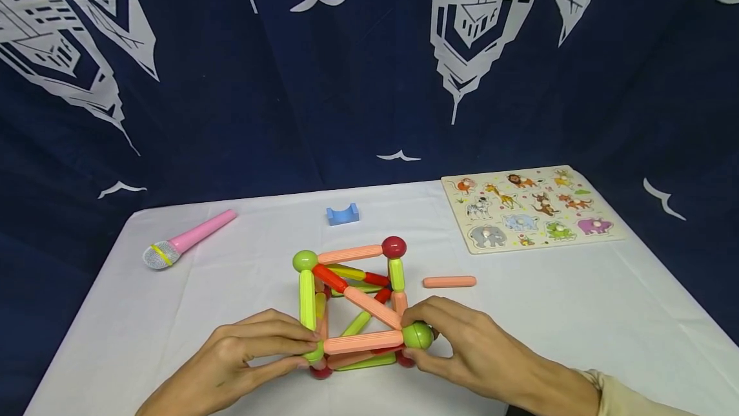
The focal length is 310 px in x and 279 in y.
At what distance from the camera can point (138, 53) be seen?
0.387m

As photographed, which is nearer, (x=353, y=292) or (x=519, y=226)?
(x=353, y=292)

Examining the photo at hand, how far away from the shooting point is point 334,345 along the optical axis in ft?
1.075

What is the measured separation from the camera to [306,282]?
14.85 inches

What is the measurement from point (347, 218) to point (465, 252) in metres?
0.236

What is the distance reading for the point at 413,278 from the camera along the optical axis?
1.738 feet

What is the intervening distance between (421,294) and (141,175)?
0.577m

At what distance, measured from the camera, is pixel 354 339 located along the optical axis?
330 millimetres

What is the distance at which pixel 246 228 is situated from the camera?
62.0 centimetres

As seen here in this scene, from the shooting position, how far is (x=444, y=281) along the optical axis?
0.514 m

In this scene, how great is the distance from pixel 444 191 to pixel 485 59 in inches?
11.47

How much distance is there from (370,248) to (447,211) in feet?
0.907

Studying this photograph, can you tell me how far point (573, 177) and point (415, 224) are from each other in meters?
0.380

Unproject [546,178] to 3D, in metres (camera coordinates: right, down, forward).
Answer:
(0.391, -0.071, 0.684)

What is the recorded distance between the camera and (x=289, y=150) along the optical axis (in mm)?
574

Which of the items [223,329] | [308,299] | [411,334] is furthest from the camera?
[308,299]

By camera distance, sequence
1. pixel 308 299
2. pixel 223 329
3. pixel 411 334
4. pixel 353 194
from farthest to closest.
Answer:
pixel 353 194 → pixel 308 299 → pixel 411 334 → pixel 223 329

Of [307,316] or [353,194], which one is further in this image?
[353,194]

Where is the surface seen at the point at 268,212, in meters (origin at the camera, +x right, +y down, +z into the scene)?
(-0.213, 0.009, 0.643)

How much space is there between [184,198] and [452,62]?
595 millimetres

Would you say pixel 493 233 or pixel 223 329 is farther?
pixel 493 233

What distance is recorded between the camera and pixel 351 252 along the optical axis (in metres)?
0.407

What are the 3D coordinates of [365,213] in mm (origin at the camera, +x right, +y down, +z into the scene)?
(-9, 12, 634)
